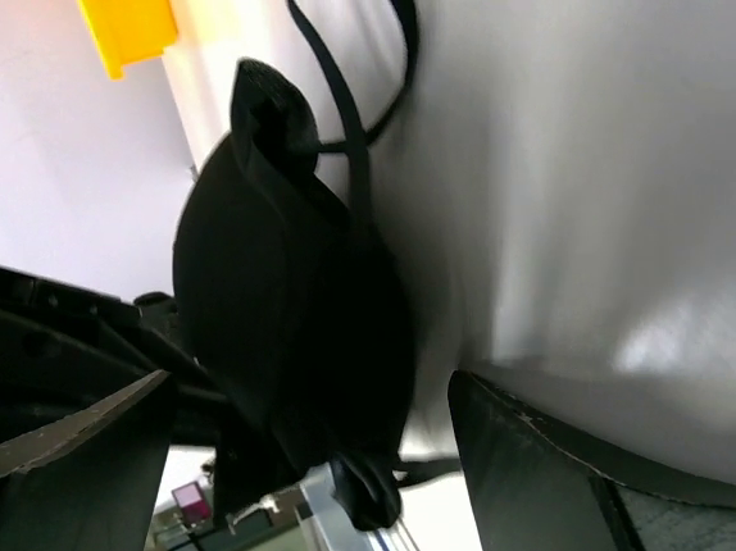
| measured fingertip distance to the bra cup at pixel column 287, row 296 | 4.2 centimetres. |
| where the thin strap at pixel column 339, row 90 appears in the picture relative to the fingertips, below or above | Above. |
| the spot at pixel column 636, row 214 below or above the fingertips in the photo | Above. |
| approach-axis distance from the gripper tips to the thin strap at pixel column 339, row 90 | 4.8 centimetres. |
